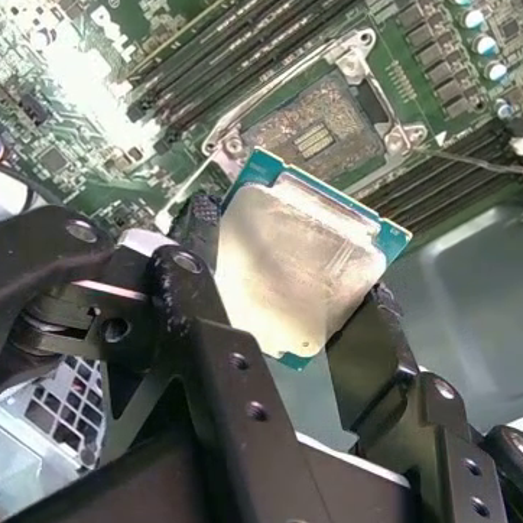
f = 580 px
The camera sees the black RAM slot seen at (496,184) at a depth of 31.1cm.
